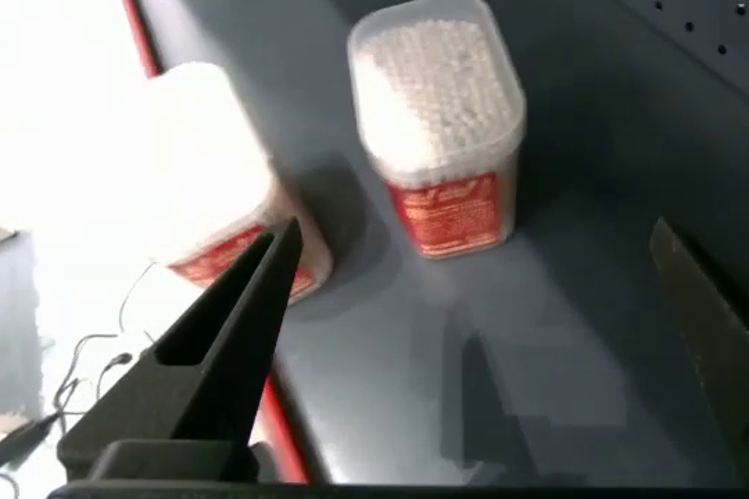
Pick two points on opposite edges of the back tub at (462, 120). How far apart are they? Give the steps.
Real span ≈ 6.6 cm
Endpoints: (363, 146), (526, 105)
Span in pixels = √((526 - 363)² + (146 - 105)²) = 168 px
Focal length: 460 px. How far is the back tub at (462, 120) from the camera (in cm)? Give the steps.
Depth = focal length × real span / span in pixels = 460 × 6.6 / 168 = 18.1 cm
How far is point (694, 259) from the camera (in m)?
0.10
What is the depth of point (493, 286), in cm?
21.8
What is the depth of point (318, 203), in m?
0.27
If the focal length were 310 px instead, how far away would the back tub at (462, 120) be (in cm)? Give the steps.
Depth = focal length × real span / span in pixels = 310 × 6.6 / 168 = 12.2 cm
